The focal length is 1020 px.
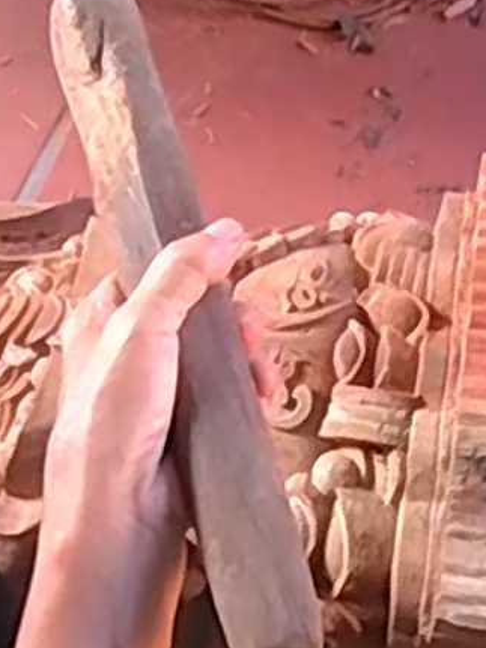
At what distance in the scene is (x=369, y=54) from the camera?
3.117ft

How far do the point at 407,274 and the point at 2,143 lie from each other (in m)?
0.47

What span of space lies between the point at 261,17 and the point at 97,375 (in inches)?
27.36

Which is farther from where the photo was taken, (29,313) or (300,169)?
(300,169)

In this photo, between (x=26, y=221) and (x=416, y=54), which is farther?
(x=416, y=54)

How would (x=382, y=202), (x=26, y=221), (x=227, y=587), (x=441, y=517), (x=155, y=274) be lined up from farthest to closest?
(x=382, y=202)
(x=26, y=221)
(x=441, y=517)
(x=155, y=274)
(x=227, y=587)

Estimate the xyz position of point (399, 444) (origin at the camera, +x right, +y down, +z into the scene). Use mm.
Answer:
(86, 65, 564)

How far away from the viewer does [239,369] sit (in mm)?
382

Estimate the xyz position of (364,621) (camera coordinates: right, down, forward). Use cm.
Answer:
(6.8, 16.5, 58.5)

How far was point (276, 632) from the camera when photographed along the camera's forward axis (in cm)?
33.2

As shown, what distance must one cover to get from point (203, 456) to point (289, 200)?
57.2 centimetres

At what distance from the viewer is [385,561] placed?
1.816 feet

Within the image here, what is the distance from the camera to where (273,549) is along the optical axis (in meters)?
0.34

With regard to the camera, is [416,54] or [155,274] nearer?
[155,274]

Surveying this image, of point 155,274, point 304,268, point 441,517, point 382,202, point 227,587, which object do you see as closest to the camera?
point 227,587

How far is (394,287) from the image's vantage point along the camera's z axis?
61.1cm

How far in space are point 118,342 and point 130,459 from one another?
0.141ft

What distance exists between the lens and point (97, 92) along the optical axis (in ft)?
1.49

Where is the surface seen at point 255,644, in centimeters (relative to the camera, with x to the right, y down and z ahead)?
(0.4, 10.0, 33.2)

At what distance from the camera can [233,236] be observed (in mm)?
395

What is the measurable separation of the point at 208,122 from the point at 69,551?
64.0cm

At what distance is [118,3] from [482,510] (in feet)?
1.04

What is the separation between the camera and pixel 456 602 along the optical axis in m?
0.52
